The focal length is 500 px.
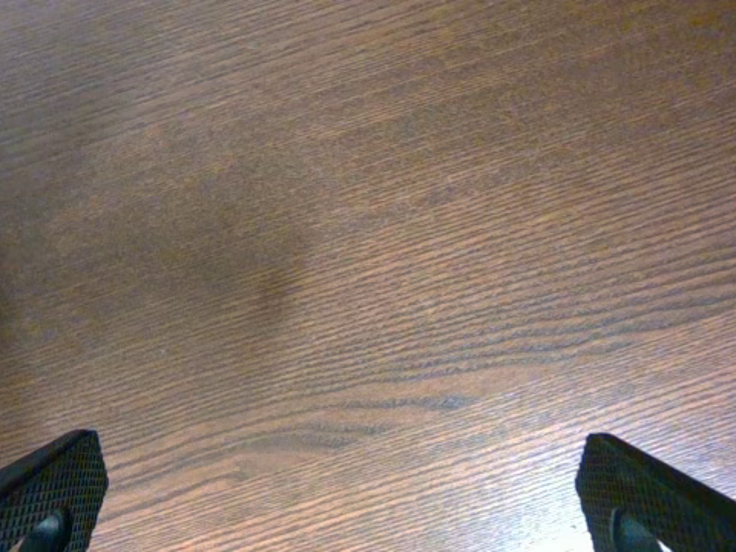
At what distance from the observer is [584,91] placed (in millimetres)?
243

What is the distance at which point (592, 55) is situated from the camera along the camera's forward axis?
0.247m

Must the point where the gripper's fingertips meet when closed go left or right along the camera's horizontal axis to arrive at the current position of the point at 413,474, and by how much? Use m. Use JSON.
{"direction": "right", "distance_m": 0.025}

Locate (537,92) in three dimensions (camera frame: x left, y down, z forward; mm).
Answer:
(-80, -88, 242)

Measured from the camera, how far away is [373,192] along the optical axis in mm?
231

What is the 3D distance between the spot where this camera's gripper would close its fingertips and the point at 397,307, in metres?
0.129

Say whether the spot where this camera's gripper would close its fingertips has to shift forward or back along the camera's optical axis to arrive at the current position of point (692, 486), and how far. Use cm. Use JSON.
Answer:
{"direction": "back", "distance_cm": 2.1}

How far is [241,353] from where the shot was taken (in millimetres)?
215

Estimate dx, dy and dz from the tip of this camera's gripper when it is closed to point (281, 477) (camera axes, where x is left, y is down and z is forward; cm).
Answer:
(3.0, 5.0, 11.1)

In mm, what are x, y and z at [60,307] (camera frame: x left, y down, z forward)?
(140, 14, 217)

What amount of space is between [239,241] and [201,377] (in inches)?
2.48

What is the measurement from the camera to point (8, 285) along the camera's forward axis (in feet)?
0.715

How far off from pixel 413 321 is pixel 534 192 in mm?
82

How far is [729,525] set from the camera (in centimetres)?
6.4

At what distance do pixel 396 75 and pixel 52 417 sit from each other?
0.222 meters

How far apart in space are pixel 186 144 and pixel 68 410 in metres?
0.132

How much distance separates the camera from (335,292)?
8.70 inches

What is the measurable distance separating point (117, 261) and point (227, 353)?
6.8cm

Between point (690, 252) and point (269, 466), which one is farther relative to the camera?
point (690, 252)

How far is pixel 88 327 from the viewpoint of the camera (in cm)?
21.5

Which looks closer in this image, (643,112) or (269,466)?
(269,466)

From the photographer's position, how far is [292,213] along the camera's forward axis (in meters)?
0.228

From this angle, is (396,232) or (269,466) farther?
(396,232)

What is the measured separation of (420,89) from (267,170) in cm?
8.4

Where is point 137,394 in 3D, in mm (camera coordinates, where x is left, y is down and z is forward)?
(101, 52, 210)
